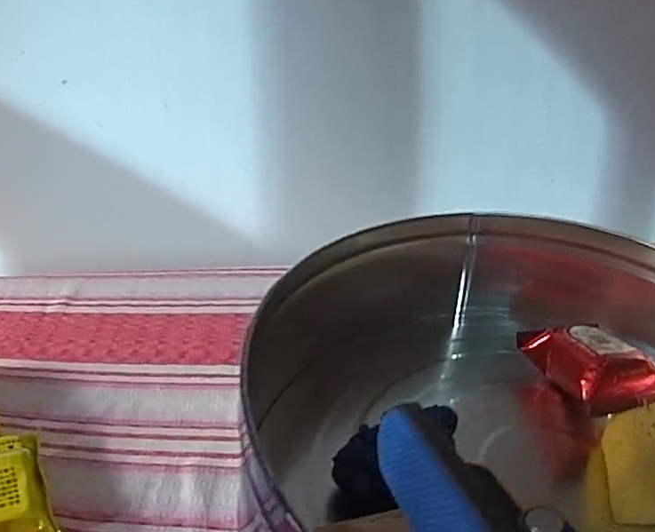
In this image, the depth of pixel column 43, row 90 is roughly 12.4 in.
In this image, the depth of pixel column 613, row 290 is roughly 11.7 in.
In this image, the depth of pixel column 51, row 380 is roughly 10.0 in.
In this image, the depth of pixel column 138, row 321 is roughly 12.3 in.
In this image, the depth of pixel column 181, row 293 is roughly 13.6 in.
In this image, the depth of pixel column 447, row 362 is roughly 11.5 in.
